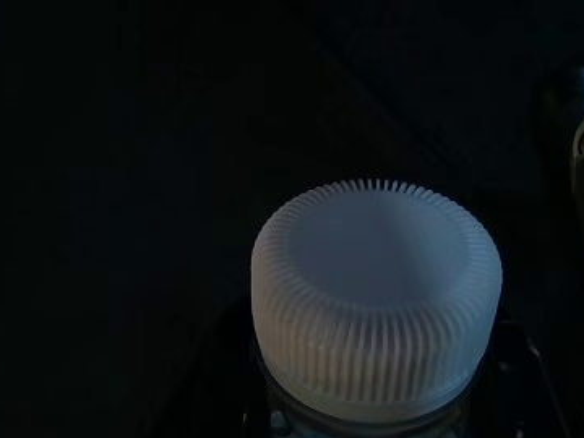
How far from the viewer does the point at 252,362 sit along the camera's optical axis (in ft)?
0.256

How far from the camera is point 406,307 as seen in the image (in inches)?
2.65

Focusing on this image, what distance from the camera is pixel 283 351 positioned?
0.234ft

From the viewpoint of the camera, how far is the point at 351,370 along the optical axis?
6.8 centimetres

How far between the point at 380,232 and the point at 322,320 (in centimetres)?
1.3

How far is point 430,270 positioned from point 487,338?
1.1 centimetres

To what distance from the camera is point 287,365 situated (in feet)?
0.235

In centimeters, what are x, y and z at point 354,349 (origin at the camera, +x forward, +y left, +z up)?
(6.7, -0.6, -1.3)

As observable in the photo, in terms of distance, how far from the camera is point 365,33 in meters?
0.521

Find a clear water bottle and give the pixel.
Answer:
(373,302)

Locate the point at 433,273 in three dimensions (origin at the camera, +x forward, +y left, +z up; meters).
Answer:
(0.070, -0.015, -0.006)

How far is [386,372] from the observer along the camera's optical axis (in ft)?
0.220

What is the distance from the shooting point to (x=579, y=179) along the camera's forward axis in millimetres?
283
